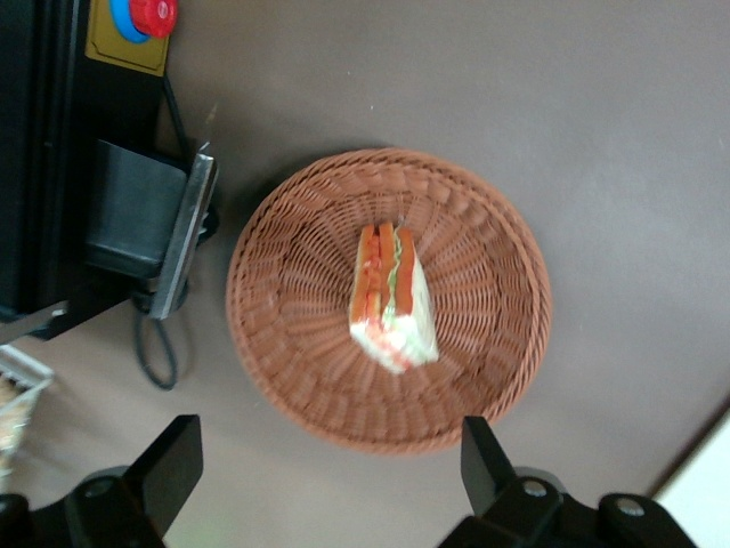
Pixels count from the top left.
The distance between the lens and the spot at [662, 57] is 36.2 cm.
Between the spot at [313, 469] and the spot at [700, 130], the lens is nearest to the spot at [700, 130].
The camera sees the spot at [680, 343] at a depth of 42.9 cm.
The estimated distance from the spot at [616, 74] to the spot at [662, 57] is 3.5 cm.
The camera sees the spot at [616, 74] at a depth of 36.9 cm.
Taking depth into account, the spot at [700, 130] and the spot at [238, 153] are 41.1 cm apart.
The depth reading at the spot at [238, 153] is 42.7 cm.
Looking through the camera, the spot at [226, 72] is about 40.7 cm away.
